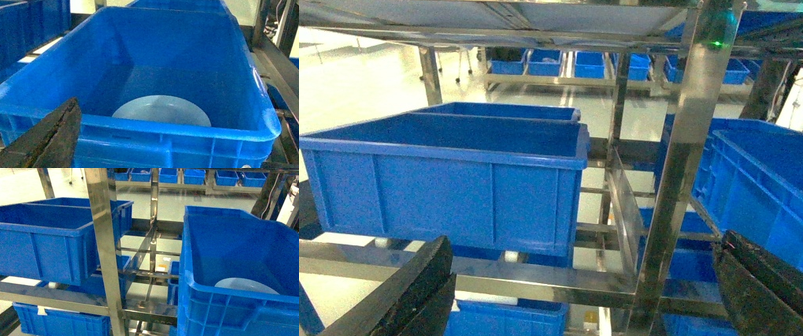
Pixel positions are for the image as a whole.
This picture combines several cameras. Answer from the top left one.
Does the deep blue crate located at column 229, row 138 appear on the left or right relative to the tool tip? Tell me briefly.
Right.
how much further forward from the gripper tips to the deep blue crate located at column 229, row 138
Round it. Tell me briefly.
Looks like 4 inches.
